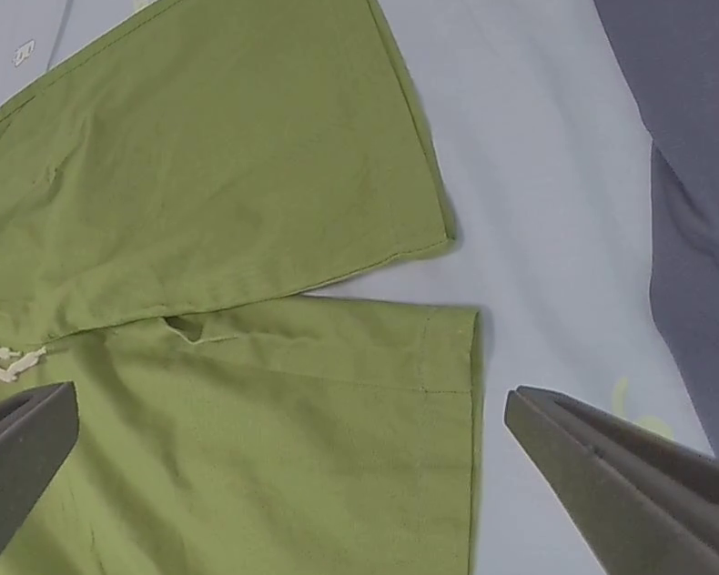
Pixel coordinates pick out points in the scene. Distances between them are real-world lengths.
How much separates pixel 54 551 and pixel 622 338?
0.341 meters

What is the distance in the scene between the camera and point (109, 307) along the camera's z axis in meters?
0.253

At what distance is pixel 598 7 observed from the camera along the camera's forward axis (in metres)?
0.188

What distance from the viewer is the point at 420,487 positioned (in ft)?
0.641

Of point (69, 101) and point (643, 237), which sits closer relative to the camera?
point (643, 237)

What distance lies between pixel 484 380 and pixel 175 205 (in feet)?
0.630

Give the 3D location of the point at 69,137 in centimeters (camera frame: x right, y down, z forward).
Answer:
(-22.9, -11.0, 31.4)

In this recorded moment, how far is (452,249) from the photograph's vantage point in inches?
8.10

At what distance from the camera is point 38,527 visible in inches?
10.61

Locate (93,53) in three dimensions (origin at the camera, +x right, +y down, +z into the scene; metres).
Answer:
(-0.236, -0.200, 0.339)

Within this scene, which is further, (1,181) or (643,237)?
(1,181)

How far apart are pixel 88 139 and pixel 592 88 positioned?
1.062 feet

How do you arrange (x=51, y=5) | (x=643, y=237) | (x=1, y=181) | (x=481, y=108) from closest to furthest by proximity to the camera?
(x=643, y=237) → (x=481, y=108) → (x=1, y=181) → (x=51, y=5)

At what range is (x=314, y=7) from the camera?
254mm

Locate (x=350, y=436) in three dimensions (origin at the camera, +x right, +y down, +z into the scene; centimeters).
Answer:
(-0.3, 6.5, 20.8)

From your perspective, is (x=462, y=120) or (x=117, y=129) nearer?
(x=462, y=120)

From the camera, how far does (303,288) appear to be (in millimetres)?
223

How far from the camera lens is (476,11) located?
0.214m

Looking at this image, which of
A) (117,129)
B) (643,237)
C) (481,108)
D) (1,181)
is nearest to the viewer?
(643,237)

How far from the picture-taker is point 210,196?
0.254 meters

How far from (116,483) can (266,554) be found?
99 millimetres

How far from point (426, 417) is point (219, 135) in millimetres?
191

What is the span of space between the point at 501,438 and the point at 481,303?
5.5cm
